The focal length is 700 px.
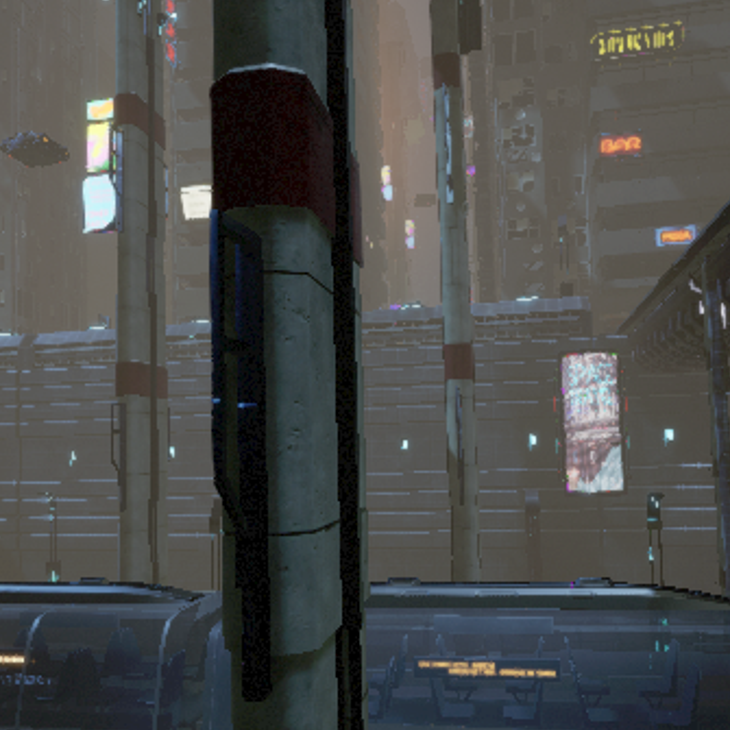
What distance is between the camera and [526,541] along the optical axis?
31761 millimetres

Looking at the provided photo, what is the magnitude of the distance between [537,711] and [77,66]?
72412mm

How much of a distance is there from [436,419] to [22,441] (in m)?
22.5

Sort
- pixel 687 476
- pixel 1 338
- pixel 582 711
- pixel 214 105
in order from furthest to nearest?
pixel 1 338 > pixel 687 476 > pixel 582 711 > pixel 214 105

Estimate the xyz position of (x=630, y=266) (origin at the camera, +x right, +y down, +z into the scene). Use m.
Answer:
(16.04, -5.81, 41.69)

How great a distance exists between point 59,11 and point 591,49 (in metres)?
48.0

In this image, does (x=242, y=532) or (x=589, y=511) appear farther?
(x=589, y=511)

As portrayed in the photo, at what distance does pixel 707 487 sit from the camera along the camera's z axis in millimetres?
30333

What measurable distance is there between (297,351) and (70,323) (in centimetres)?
6305

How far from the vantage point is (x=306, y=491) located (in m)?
5.33

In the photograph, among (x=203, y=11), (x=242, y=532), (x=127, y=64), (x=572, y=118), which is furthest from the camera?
(x=203, y=11)

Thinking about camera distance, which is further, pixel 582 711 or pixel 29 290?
pixel 29 290

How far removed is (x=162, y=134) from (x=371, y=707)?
862 inches

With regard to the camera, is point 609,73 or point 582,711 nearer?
point 582,711

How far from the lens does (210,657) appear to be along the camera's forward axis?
9831mm

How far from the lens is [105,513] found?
120 ft

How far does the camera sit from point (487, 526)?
106 feet

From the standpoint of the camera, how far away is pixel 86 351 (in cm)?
3854

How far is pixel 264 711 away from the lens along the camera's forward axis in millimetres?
5156

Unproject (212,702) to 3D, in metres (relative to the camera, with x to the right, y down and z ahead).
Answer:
(-2.13, 4.76, 9.65)

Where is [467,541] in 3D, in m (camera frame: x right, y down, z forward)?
(3.03, 5.21, 20.11)

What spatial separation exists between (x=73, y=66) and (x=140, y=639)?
198 feet

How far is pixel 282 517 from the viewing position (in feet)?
17.2
